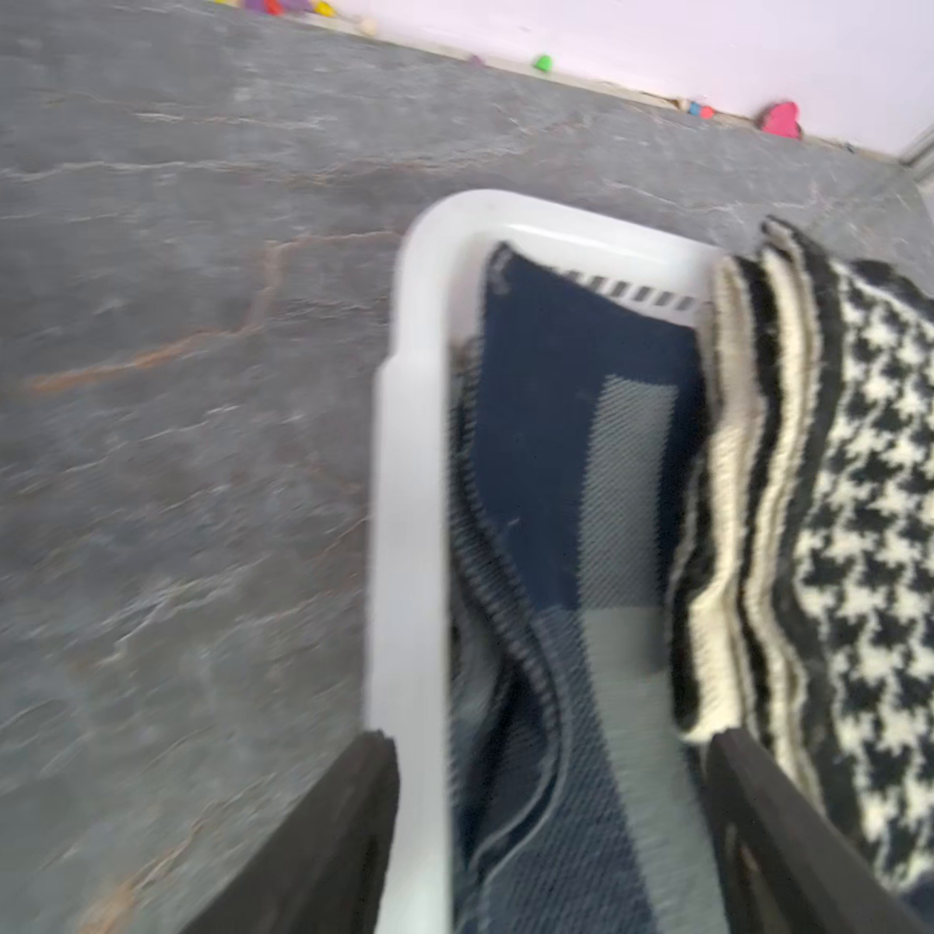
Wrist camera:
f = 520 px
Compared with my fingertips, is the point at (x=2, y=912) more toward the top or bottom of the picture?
The point at (x=2, y=912) is closer to the bottom edge than the fingertips.

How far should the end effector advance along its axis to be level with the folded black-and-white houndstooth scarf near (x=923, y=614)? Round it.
4 inches forward.

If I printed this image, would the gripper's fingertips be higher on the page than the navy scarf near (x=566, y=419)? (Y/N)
N.

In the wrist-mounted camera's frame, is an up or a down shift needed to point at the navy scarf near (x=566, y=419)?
Up.

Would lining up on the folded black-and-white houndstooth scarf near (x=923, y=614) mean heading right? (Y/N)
Y

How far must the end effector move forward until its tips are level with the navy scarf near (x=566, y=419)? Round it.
Close to 4 inches.

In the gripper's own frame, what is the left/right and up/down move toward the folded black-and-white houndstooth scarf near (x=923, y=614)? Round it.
You'd move 6 inches right and 2 inches down.

